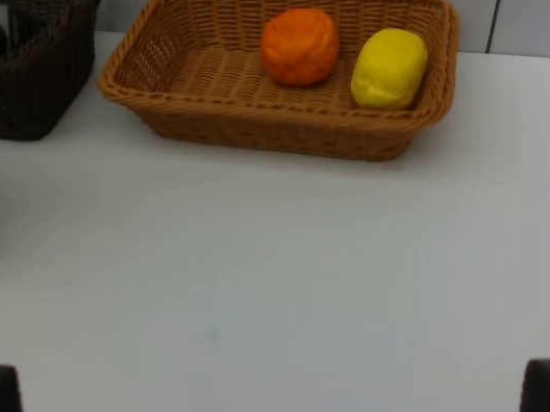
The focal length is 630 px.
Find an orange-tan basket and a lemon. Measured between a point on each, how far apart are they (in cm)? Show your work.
Orange-tan basket: at (266, 137), depth ≈ 54.4 cm
Lemon: at (390, 67), depth ≈ 52.5 cm
Difference across the image ≈ 11.7 cm
Depth difference = 54.4 − 52.5 = 1.9 cm
Total distance = √(difference across the image² + depth difference²) = √(11.7² + 1.9²) = 11.9 cm
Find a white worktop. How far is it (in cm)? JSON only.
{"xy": [339, 294], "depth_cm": 45.6}
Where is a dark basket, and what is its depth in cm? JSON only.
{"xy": [21, 97], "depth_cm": 54.6}
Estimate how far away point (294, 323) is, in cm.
44.3
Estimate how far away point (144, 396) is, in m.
0.415
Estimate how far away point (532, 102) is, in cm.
58.5
